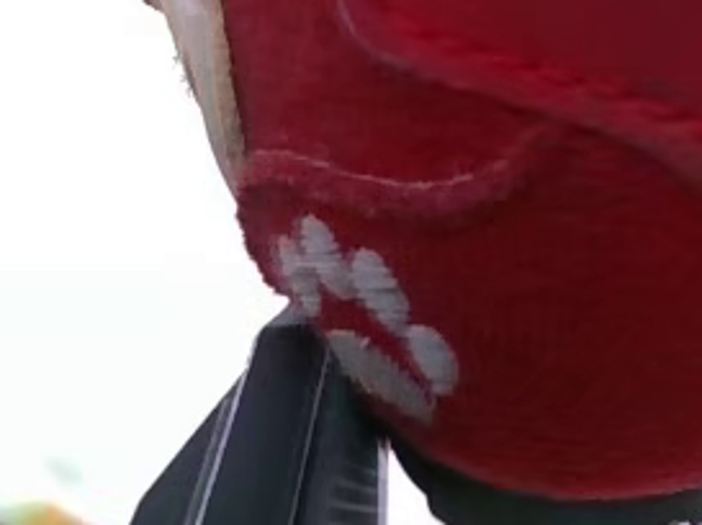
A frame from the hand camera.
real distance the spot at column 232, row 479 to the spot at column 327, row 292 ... 1.5 centimeters
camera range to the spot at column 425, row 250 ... 6.3 centimeters
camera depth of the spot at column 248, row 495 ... 6.9 centimeters
